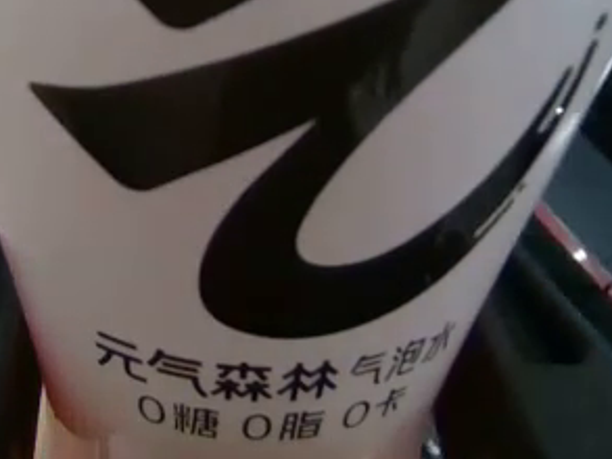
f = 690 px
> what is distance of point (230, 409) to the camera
7.7cm.
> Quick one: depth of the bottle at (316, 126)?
5.4cm.
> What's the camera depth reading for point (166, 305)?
6.6cm.
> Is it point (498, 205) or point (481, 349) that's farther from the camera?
Point (481, 349).
